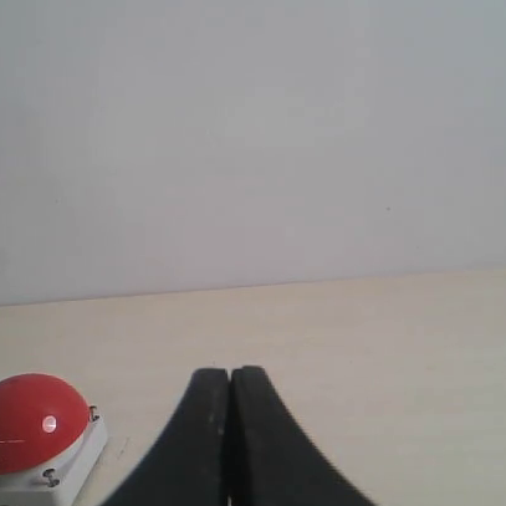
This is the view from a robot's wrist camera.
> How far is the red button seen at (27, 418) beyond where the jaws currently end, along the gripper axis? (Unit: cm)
approx. 24.6 cm
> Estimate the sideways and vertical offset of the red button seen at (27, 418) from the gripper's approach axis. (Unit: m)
left: 0.129 m, then down: 0.181 m
